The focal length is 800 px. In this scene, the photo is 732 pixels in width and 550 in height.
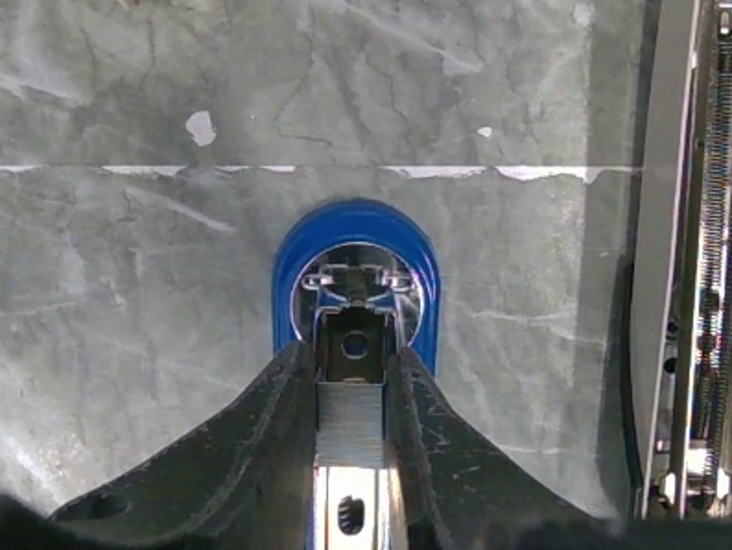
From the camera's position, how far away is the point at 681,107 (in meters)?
0.15

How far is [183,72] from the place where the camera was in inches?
6.59

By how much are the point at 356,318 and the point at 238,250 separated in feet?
0.12

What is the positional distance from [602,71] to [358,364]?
0.270ft

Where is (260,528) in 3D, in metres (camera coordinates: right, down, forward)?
(-0.010, 0.025, 0.078)

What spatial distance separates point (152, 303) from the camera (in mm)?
179

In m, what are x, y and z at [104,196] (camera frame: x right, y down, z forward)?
(-0.057, -0.017, 0.173)

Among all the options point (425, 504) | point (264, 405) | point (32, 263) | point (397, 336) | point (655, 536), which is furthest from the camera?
point (32, 263)

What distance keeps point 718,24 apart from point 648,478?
0.09m

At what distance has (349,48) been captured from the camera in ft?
0.55

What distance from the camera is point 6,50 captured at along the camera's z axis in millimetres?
165

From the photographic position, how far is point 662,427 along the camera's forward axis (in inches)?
6.42

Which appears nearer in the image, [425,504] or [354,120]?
[425,504]

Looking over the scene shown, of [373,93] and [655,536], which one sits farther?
[373,93]

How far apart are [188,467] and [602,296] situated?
121mm

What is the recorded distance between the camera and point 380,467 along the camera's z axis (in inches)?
6.38

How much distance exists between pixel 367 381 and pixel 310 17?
76 mm

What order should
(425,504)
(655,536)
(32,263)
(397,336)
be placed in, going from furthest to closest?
1. (32,263)
2. (397,336)
3. (425,504)
4. (655,536)

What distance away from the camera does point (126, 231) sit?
0.17m

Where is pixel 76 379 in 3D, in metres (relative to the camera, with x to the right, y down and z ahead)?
(-0.066, 0.024, 0.183)

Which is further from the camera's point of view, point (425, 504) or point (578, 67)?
point (578, 67)

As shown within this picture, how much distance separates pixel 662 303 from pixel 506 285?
0.04 m

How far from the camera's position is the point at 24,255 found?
17.6cm
